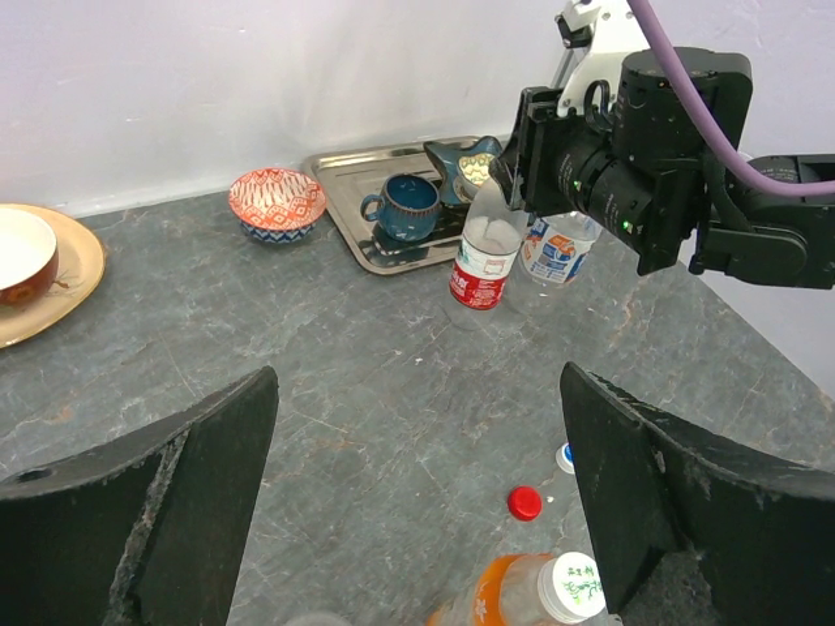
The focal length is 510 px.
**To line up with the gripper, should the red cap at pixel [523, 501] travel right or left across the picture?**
left

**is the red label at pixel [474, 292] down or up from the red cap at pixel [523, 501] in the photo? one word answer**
up

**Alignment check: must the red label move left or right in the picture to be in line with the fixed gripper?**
left

